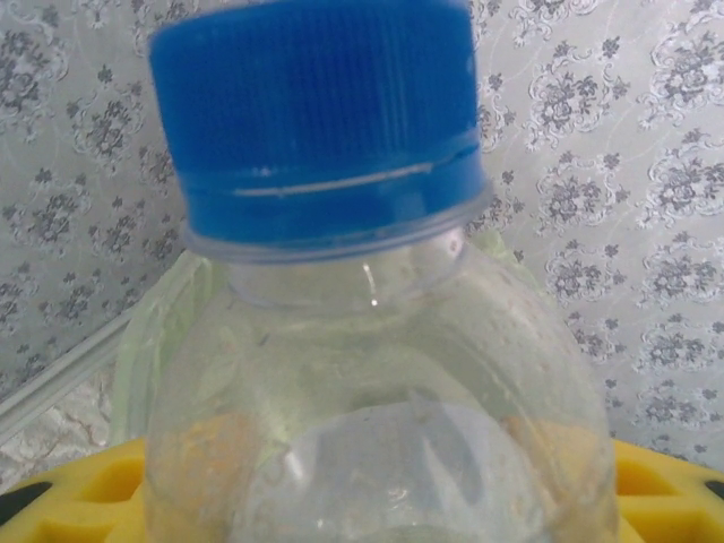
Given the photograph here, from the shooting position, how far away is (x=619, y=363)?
0.470m

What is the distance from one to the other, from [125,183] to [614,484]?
1.427 ft

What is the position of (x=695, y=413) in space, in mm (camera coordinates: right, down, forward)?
(342, 148, 458)

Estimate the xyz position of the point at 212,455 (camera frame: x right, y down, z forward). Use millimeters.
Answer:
(-26, 31, 74)

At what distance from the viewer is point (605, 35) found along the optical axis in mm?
318

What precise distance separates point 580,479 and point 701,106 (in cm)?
35.4

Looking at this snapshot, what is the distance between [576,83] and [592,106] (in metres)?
0.023

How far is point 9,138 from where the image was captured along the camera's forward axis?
28.2 cm

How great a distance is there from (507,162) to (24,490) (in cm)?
41.0

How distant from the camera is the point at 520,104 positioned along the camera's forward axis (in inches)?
14.68

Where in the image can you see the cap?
[318,114]

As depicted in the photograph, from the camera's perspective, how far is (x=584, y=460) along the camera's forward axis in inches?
2.74

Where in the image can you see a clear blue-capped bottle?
(362, 396)

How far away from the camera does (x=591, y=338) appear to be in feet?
1.544

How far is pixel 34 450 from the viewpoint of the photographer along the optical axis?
393mm

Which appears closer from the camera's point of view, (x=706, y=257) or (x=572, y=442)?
(x=572, y=442)

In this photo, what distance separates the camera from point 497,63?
364mm

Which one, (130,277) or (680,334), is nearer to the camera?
(680,334)
